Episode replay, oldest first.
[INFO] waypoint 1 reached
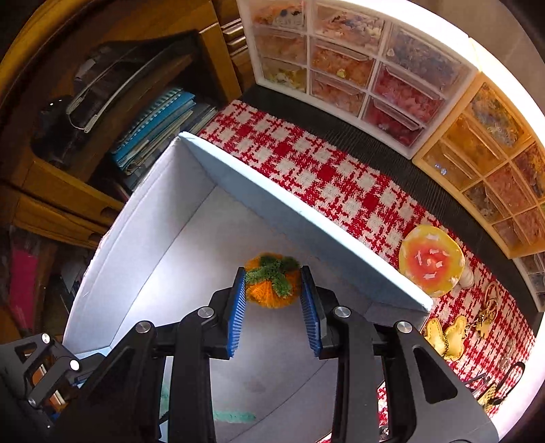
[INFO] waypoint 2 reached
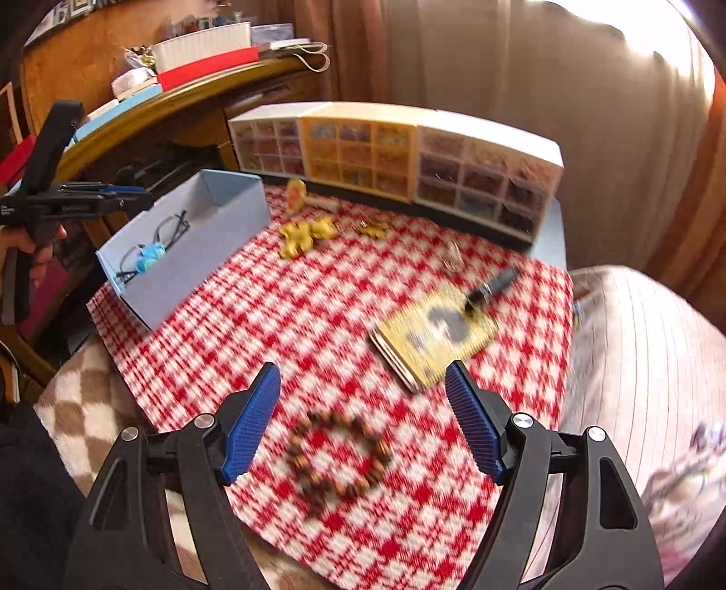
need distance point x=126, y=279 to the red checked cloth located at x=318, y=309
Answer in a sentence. Point x=126, y=279 and the red checked cloth located at x=318, y=309 are 0.312 m apart.
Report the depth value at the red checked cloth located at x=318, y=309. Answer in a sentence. The camera is separated from the red checked cloth located at x=318, y=309 by 0.258 m.
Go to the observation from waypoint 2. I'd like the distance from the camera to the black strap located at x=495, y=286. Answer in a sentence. The distance between the lens and the black strap located at x=495, y=286 is 0.230 m.
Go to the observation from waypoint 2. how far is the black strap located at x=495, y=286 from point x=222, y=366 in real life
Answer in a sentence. The vector from point x=222, y=366 to the black strap located at x=495, y=286 has a length of 0.255 m.
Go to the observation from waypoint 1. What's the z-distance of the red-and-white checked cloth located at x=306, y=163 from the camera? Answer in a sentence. From where the picture was taken, the red-and-white checked cloth located at x=306, y=163 is about 0.164 m away.
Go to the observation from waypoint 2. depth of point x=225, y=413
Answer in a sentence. The range from the camera to point x=225, y=413 is 0.077 m.
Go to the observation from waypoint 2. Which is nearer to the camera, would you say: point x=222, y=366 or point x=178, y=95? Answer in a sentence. Depth-wise, of point x=222, y=366 and point x=178, y=95, the nearer is point x=222, y=366.
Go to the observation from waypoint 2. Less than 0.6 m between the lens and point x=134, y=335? Yep
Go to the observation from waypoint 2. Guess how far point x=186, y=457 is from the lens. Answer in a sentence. The camera depth at point x=186, y=457 is 0.053 m.
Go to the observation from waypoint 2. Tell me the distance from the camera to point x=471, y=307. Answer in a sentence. The image puts point x=471, y=307 at a depth of 0.239 m.
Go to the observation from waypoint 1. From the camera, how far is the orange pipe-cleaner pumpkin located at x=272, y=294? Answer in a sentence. The image puts the orange pipe-cleaner pumpkin located at x=272, y=294 at a depth of 0.107 m.
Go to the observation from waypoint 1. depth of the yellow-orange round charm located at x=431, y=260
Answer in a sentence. The distance between the lens and the yellow-orange round charm located at x=431, y=260 is 0.110 m.
